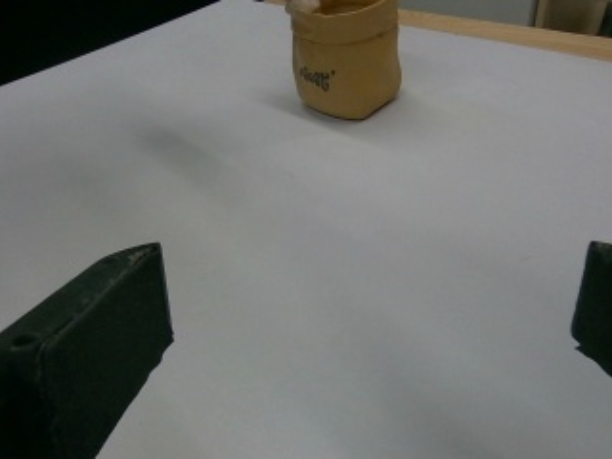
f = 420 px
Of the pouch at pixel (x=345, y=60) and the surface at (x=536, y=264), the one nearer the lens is the surface at (x=536, y=264).
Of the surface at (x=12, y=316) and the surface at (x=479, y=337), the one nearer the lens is the surface at (x=479, y=337).
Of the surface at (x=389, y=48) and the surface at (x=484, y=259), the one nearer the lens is the surface at (x=484, y=259).
